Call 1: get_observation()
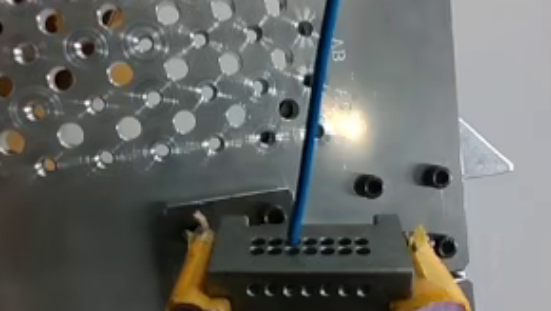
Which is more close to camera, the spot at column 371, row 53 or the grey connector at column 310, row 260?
the grey connector at column 310, row 260
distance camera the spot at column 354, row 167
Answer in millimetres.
about 231 mm
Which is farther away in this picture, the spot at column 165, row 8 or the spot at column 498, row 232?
the spot at column 498, row 232
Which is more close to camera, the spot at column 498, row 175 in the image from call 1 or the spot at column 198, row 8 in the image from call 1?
the spot at column 198, row 8 in the image from call 1
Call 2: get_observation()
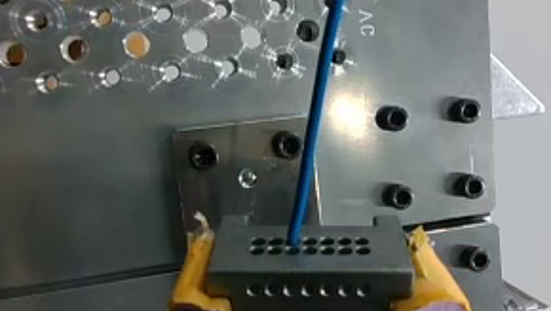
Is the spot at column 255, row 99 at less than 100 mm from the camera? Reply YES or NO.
NO
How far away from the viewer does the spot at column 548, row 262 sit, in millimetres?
about 278 mm
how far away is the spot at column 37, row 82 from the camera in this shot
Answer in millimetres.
about 195 mm
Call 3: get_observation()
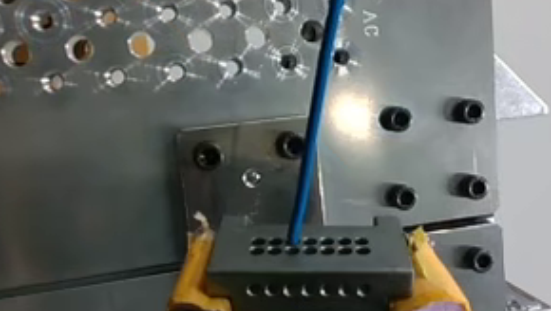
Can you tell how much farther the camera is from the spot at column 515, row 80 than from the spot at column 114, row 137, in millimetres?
about 40 mm
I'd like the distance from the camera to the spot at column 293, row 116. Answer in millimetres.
about 209 mm
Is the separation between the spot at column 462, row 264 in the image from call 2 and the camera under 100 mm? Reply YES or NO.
NO
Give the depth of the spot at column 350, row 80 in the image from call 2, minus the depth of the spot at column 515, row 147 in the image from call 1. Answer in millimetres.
-54 mm
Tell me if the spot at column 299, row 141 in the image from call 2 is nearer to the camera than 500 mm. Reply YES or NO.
YES
